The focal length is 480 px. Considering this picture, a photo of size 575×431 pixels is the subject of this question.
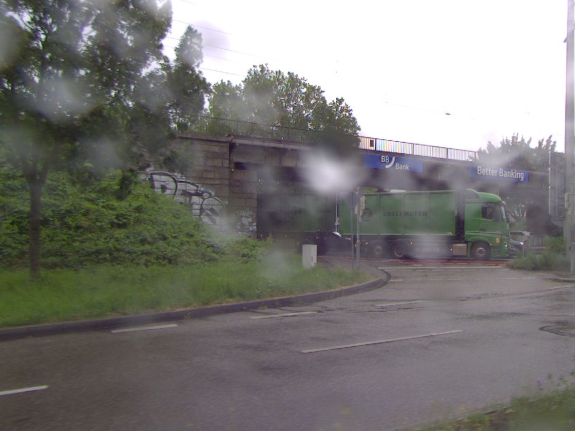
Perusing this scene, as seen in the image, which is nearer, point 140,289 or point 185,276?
point 140,289

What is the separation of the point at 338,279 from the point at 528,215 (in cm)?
4471

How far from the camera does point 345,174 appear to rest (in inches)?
1424

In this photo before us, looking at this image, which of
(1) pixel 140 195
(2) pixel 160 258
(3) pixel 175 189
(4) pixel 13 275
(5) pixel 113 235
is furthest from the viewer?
(3) pixel 175 189

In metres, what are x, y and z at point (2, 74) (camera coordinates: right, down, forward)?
(-5.24, -2.51, 9.53)

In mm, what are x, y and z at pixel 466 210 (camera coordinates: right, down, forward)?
(9913, -257, 25659)

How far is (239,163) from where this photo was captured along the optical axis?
107ft

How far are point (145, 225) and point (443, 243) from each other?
1601cm

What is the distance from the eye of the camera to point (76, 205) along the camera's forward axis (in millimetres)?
17590

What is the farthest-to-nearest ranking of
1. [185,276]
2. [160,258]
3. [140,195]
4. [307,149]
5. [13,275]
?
[307,149] → [140,195] → [160,258] → [185,276] → [13,275]

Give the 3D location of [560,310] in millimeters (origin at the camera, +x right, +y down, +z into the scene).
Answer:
(5434, 1826, 9034)

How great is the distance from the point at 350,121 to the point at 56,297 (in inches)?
2488

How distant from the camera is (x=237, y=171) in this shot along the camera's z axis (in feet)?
91.7

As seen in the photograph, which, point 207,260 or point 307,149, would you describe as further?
point 307,149

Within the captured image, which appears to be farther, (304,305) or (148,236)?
(148,236)

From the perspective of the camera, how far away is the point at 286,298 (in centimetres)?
1157

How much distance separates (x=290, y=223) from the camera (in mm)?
31270

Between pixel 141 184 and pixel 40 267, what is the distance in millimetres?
9565

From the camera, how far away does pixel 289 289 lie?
12.1 meters

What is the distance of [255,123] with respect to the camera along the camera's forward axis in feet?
207

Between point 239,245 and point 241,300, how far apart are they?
997 cm

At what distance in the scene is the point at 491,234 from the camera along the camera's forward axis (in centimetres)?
2510

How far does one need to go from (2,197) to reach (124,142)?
20.9 ft
